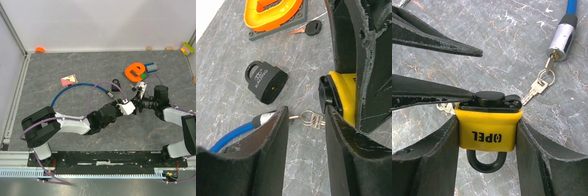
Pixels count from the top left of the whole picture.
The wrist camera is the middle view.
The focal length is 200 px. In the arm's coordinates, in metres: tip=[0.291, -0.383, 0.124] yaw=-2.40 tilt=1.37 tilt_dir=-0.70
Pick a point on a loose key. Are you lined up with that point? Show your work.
Loose key: at (308, 28)
Spot straight below the gripper: (355, 135)
Offset right in the image ≈ -0.054 m
Offset up in the image ≈ 0.174 m
Image right, in the arm's axes = (cos(yaw), sin(yaw)) = (cos(-2.40), sin(-2.40)) = (-0.737, -0.675)
Image up, in the arm's axes = (-sin(yaw), cos(yaw)) = (0.675, -0.737)
Move = offset right × image right + offset up × image up = -0.054 × (-0.737, -0.675) + 0.174 × (0.675, -0.737) = (0.157, -0.092) m
Goal = tip + move = (0.291, -0.383) + (0.157, -0.092) = (0.448, -0.475) m
Distance to move = √(0.157² + (-0.092)²) = 0.182 m
Lined up (within 0.02 m)? 0.182 ≥ 0.02, so no
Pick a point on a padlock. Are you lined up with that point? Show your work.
Padlock: at (344, 95)
Spot straight below the gripper: (355, 135)
Offset right in the image ≈ 0.029 m (as if seen from straight overhead; perspective puts the point's pixel left of the landing spot)
Offset up in the image ≈ 0.008 m
Image right, in the arm's axes = (cos(yaw), sin(yaw)) = (cos(-2.40), sin(-2.40)) = (-0.737, -0.675)
Image up, in the arm's axes = (-sin(yaw), cos(yaw)) = (0.675, -0.737)
Move = offset right × image right + offset up × image up = 0.029 × (-0.737, -0.675) + 0.008 × (0.675, -0.737) = (-0.016, -0.025) m
Goal = tip + move = (0.291, -0.383) + (-0.016, -0.025) = (0.275, -0.408) m
Distance to move = √((-0.016)² + (-0.025)²) = 0.030 m
Lined up (within 0.02 m)? 0.030 ≥ 0.02, so no
